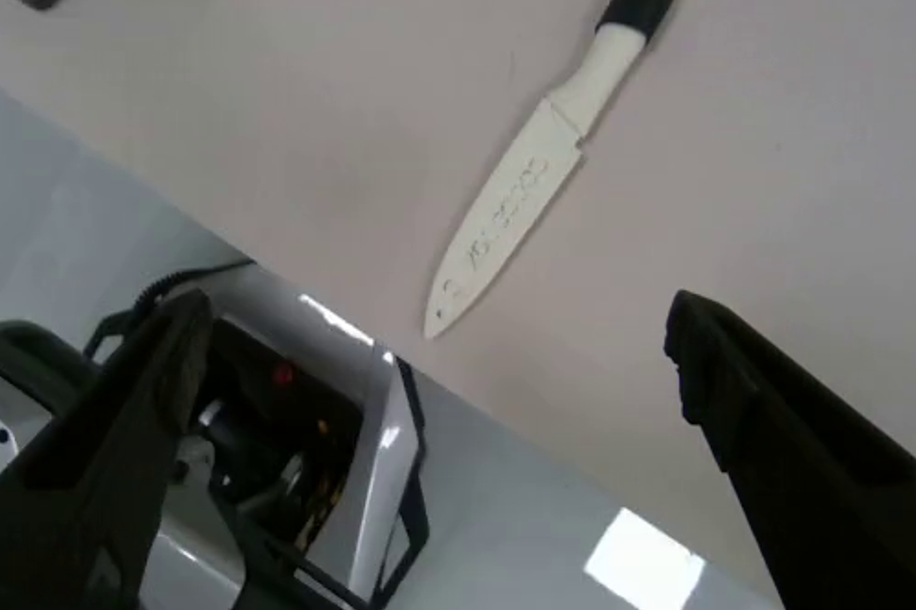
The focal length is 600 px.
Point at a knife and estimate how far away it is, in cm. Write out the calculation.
Location: (540, 158)
Edge pixels: (515, 141), (567, 176)
Size in pixels = √((567 - 515)² + (176 - 141)²) = 63 px
Physical size ≈ 2.7 cm
Depth = focal length · physical size / size in pixels = 600 · 2.7 / 63 = 25.7 cm
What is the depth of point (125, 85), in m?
0.292
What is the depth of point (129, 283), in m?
1.175
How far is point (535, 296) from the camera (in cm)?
26.8
